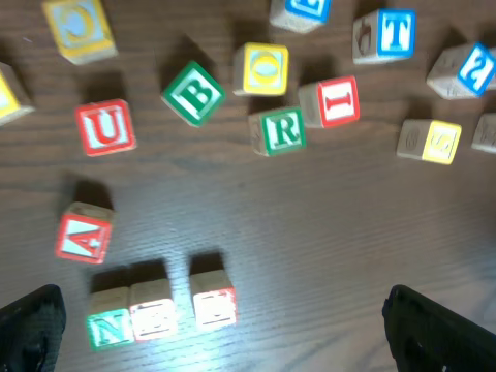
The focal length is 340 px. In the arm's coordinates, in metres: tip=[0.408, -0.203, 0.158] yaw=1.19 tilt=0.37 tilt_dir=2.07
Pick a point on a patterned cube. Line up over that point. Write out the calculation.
Patterned cube: pixel (261, 58)
Spot straight below the gripper: (167, 194)
Error right in the image ≈ 0.058 m
Error up in the image ≈ 0.094 m
Image right, in the arm's axes = (cos(yaw), sin(yaw)) = (cos(1.19), sin(1.19)) = (0.372, 0.928)
Image up, in the arm's axes = (-sin(yaw), cos(yaw)) = (-0.928, 0.372)
Move = error right × image right + error up × image up = 0.058 × (0.372, 0.928) + 0.094 × (-0.928, 0.372) = (-0.066, 0.089) m
Goal = tip + move = (0.408, -0.203) + (-0.066, 0.089) = (0.342, -0.114) m
Distance to move = √((-0.066)² + 0.089²) = 0.111 m
Lined up before the move (within 0.02 m)? 0.111 ≥ 0.02, so no
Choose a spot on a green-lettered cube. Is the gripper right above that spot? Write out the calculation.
Green-lettered cube: pixel (277, 124)
Spot straight below the gripper: (167, 194)
Error right in the image ≈ 0.071 m
Error up in the image ≈ 0.052 m
Image right, in the arm's axes = (cos(yaw), sin(yaw)) = (cos(1.19), sin(1.19)) = (0.372, 0.928)
Image up, in the arm's axes = (-sin(yaw), cos(yaw)) = (-0.928, 0.372)
Move = error right × image right + error up × image up = 0.071 × (0.372, 0.928) + 0.052 × (-0.928, 0.372) = (-0.022, 0.085) m
Goal = tip + move = (0.408, -0.203) + (-0.022, 0.085) = (0.386, -0.118) m
Distance to move = √((-0.022)² + 0.085²) = 0.088 m
Lined up (within 0.02 m)? 0.088 ≥ 0.02, so no
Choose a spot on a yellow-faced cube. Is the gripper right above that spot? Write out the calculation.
Yellow-faced cube: pixel (75, 16)
Spot straight below the gripper: (167, 194)
Error right in the image ≈ -0.053 m
Error up in the image ≈ 0.110 m
Image right, in the arm's axes = (cos(yaw), sin(yaw)) = (cos(1.19), sin(1.19)) = (0.372, 0.928)
Image up, in the arm's axes = (-sin(yaw), cos(yaw)) = (-0.928, 0.372)
Move = error right × image right + error up × image up = -0.053 × (0.372, 0.928) + 0.110 × (-0.928, 0.372) = (-0.122, -0.008) m
Goal = tip + move = (0.408, -0.203) + (-0.122, -0.008) = (0.286, -0.211) m
Distance to move = √((-0.122)² + (-0.008)²) = 0.122 m
Lined up (within 0.02 m)? 0.122 ≥ 0.02, so no
